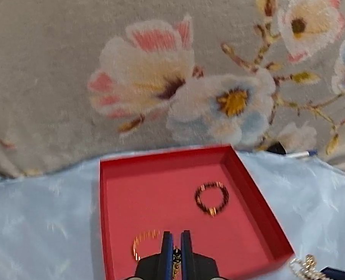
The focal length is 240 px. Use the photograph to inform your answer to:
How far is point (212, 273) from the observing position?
0.264 feet

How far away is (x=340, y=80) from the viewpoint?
1.392 feet

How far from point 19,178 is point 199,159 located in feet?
1.30

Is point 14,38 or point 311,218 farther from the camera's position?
point 311,218

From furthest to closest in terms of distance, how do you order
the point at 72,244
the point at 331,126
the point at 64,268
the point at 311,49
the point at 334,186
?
the point at 331,126 > the point at 334,186 > the point at 311,49 > the point at 72,244 > the point at 64,268

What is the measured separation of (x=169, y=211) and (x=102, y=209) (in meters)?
0.11

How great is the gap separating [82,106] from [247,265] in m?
0.38

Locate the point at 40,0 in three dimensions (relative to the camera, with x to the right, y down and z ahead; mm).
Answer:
(-194, -217, 265)

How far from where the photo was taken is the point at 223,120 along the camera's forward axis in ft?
1.54

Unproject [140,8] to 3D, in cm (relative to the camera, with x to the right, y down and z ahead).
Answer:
(-4.7, -19.8, 31.1)

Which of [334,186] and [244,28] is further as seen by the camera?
[334,186]

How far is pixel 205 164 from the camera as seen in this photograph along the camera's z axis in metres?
0.46

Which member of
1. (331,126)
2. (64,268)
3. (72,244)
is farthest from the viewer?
(331,126)

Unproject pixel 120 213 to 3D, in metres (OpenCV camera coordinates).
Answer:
(-0.085, 0.117, 0.361)

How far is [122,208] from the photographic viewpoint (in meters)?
0.37

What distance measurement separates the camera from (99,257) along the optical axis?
297 mm

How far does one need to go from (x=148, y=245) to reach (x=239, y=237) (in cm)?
14.0

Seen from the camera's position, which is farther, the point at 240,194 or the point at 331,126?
the point at 331,126

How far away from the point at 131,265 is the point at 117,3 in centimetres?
37.6

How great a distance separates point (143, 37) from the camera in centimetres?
34.1

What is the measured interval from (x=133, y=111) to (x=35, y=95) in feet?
0.60

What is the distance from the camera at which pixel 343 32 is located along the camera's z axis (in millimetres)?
354

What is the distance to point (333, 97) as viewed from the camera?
453 mm
